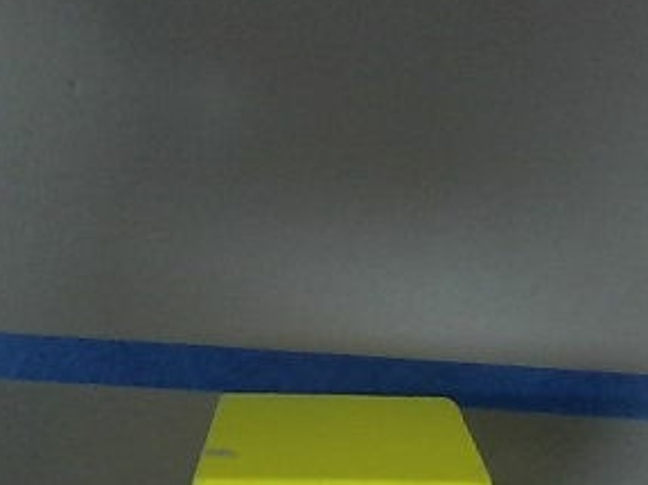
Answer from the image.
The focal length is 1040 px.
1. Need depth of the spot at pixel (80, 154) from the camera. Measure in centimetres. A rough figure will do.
20 cm
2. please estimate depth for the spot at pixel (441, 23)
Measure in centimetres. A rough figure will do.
20 cm
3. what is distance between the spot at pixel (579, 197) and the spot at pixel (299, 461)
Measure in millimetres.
81 mm
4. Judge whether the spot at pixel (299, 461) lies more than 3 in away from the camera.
yes
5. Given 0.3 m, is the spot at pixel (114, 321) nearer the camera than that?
yes
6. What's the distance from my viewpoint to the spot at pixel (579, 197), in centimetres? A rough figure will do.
21 cm
